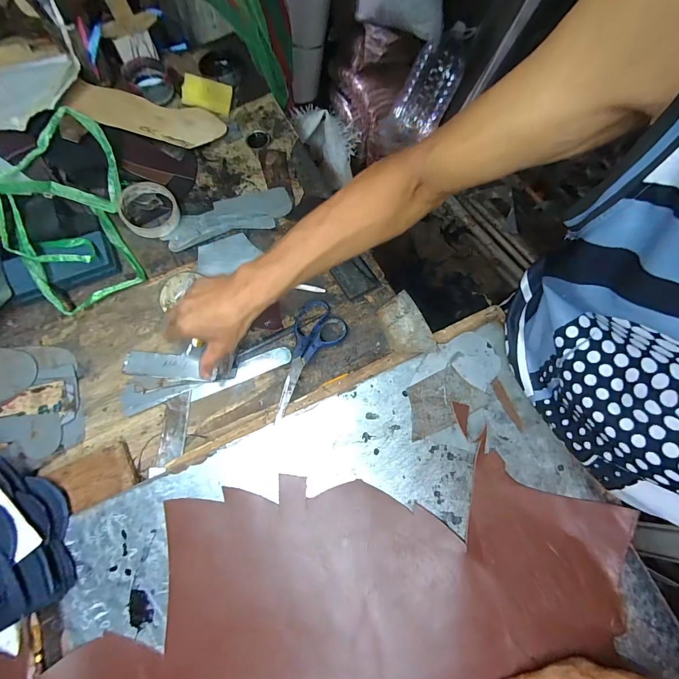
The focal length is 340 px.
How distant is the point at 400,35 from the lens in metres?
1.300

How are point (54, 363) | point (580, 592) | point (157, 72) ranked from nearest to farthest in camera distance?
1. point (580, 592)
2. point (54, 363)
3. point (157, 72)

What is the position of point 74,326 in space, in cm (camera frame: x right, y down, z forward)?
(-38.7, -1.8, 49.7)

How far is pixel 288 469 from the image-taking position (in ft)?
1.414

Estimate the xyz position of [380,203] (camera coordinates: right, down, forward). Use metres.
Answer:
(0.042, -0.142, 0.354)

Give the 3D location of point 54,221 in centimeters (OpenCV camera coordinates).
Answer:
(-41.9, -17.4, 49.9)

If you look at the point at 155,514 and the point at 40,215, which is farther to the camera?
the point at 40,215

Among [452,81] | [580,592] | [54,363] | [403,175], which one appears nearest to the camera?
[403,175]

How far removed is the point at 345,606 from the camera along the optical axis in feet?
1.267

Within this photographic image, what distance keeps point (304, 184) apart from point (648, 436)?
0.564 metres

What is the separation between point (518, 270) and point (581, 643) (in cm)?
141.6

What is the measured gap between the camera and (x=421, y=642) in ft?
1.233

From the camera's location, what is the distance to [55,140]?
0.514 meters

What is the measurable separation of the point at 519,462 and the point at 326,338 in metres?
0.303

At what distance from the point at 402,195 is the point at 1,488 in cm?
53.4

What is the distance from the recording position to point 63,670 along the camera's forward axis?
1.177 feet

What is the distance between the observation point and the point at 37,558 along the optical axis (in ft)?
1.186

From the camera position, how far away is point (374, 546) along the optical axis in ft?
1.322

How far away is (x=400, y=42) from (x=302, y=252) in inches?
58.14

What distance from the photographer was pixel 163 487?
418 millimetres

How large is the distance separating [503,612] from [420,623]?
0.094 meters

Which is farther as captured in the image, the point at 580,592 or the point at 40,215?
the point at 40,215

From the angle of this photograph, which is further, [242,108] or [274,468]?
[242,108]
